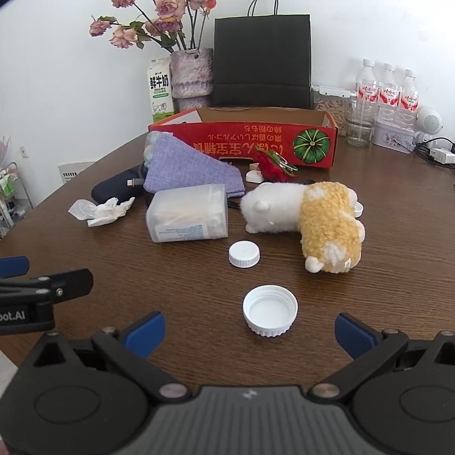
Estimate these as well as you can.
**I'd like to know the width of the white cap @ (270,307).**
0.040 m

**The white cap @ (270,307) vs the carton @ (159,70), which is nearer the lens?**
the white cap

